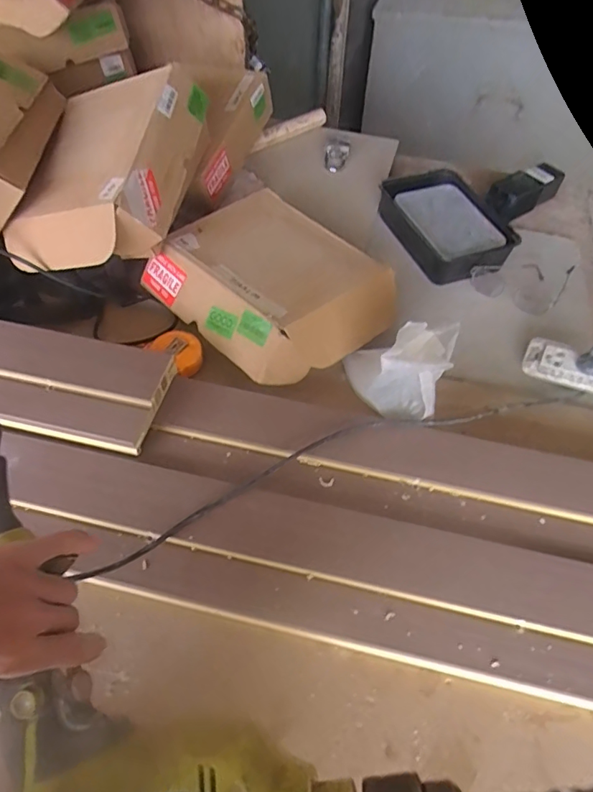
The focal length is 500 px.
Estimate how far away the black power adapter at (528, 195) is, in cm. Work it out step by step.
Edges: (489, 209), (559, 170)
Physical span: about 15.0 cm
Apparent span = sqrt((559 - 489)^2 + (209 - 170)^2) = 80 px
Depth = focal length * physical span / apparent span = 500 * 15.0 / 80 = 93.8 cm
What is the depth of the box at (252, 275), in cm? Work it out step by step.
Edges: (199, 219), (355, 351)
Physical span: about 27.8 cm
Apparent span = sqrt((355 - 199)^2 + (351 - 219)^2) = 204 px
Depth = focal length * physical span / apparent span = 500 * 27.8 / 204 = 68.1 cm
